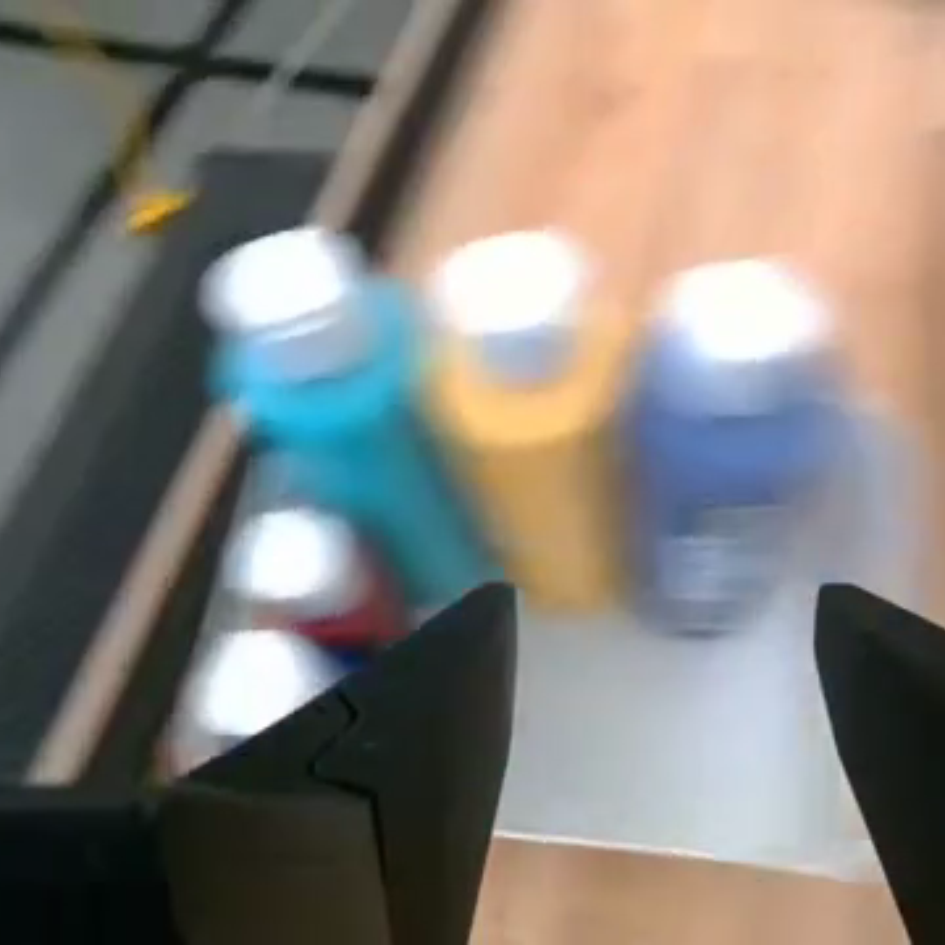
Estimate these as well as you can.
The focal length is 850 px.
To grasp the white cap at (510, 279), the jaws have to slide left.
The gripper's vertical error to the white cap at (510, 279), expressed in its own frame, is 34 mm up.
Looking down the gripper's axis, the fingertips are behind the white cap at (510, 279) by 84 mm.
